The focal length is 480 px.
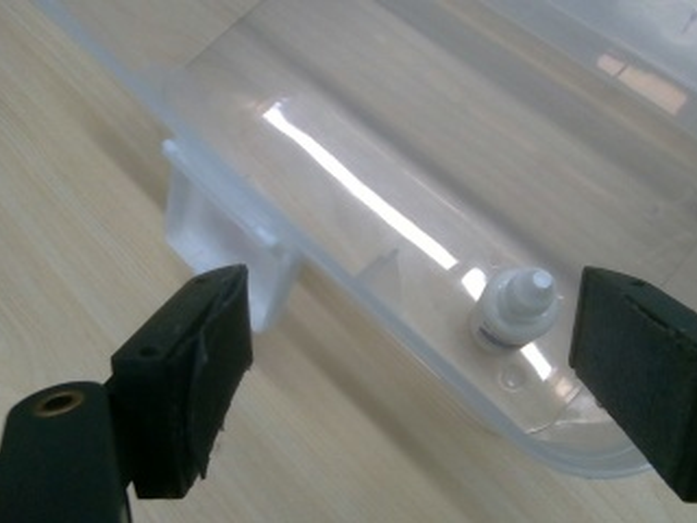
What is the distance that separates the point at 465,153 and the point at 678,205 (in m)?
0.118

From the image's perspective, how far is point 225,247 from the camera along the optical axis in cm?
20.5

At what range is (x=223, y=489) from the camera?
0.230 metres

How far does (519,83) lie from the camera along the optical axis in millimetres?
282

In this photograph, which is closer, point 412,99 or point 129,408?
point 129,408

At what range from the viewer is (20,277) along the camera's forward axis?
0.922ft

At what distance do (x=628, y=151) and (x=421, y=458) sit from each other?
20.3 cm

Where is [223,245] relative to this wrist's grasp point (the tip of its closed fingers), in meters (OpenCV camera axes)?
(-0.067, -0.013, 0.094)

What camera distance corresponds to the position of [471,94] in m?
0.283

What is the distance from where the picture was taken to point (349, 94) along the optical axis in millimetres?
292

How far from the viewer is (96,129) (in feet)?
1.009

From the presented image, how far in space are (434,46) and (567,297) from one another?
175mm

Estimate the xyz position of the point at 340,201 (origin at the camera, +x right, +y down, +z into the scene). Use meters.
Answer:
(-0.004, -0.034, 0.270)

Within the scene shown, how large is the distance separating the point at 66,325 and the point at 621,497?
295 millimetres

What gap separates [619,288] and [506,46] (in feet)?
0.831

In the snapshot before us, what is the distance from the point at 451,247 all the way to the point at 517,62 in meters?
0.129

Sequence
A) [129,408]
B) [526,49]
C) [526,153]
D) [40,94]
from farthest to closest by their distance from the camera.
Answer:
[40,94]
[526,49]
[526,153]
[129,408]

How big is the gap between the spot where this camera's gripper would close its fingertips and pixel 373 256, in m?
0.147

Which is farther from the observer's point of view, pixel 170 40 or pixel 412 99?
pixel 170 40

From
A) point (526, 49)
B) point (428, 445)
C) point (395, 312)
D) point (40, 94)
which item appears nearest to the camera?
point (428, 445)

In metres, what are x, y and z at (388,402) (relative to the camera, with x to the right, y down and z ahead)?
(0.020, 0.069, 0.233)

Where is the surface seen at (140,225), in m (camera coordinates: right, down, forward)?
(-0.121, -0.021, 0.282)

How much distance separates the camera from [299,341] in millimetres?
248

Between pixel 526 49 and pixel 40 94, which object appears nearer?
pixel 526 49

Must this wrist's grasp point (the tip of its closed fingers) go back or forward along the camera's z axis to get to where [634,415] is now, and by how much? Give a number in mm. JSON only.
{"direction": "back", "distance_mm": 32}

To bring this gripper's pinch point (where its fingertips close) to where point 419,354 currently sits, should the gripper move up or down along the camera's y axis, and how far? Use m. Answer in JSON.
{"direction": "down", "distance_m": 0.040}

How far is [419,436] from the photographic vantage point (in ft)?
0.741
